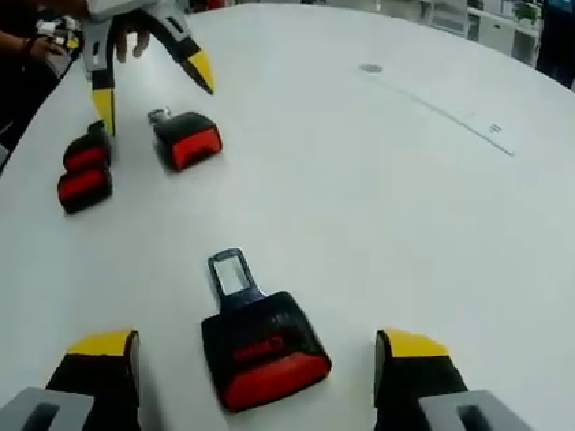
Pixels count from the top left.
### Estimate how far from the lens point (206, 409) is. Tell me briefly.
Roughly 11.3 centimeters.

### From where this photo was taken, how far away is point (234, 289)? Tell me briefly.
15.5 centimeters.

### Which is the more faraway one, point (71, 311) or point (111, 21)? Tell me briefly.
That's point (111, 21).

